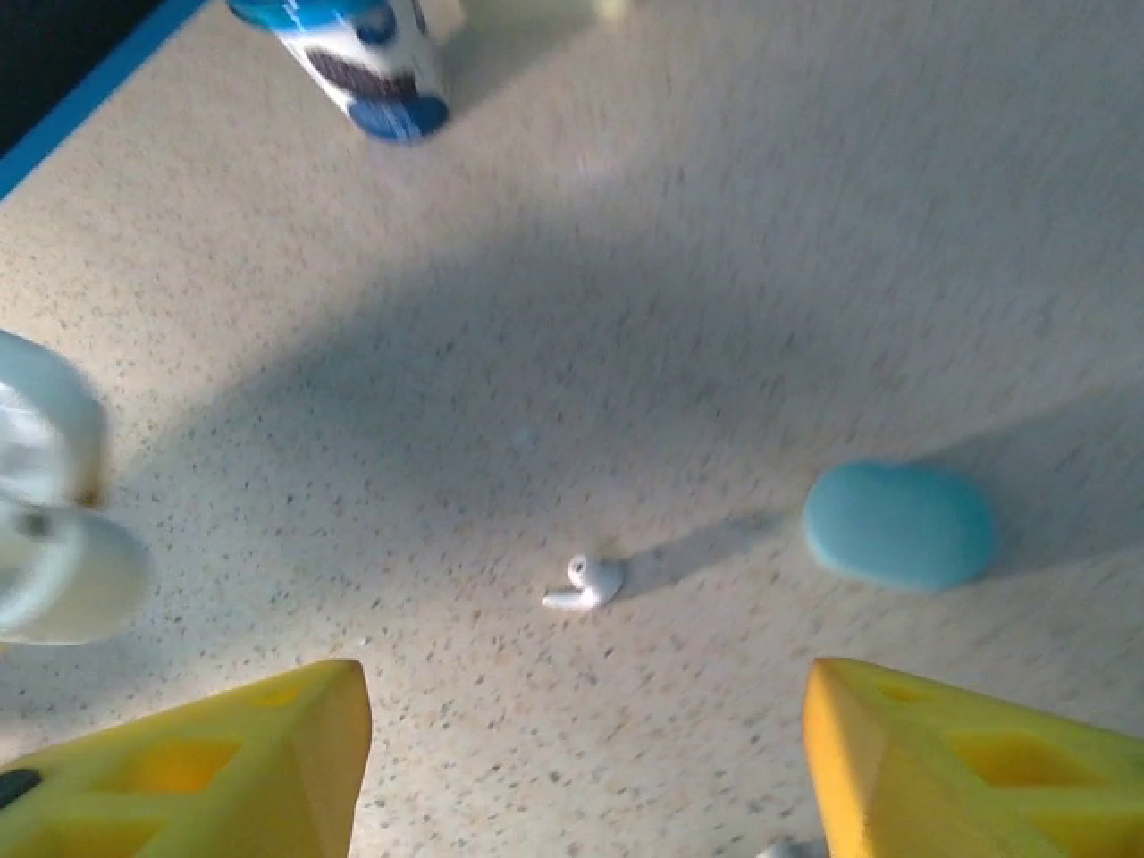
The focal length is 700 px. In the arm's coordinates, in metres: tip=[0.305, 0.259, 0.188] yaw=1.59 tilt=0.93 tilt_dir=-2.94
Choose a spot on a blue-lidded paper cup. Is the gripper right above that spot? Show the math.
Blue-lidded paper cup: pixel (367, 52)
Spot straight below the gripper: (704, 740)
Gap right in the image ≈ -0.131 m
Gap up in the image ≈ 0.310 m
Image right, in the arm's axes = (cos(yaw), sin(yaw)) = (cos(1.59), sin(1.59)) = (-0.019, 1.000)
Image up, in the arm's axes = (-sin(yaw), cos(yaw)) = (-1.000, -0.019)
Move = gap right × image right + gap up × image up = -0.131 × (-0.019, 1.000) + 0.310 × (-1.000, -0.019) = (-0.308, -0.137) m
Target = tip + move = (0.305, 0.259) + (-0.308, -0.137) = (-0.003, 0.122) m
Length of the move = √((-0.308)² + (-0.137)²) = 0.337 m
Lined up (within 0.02 m)? 0.337 ≥ 0.02, so no
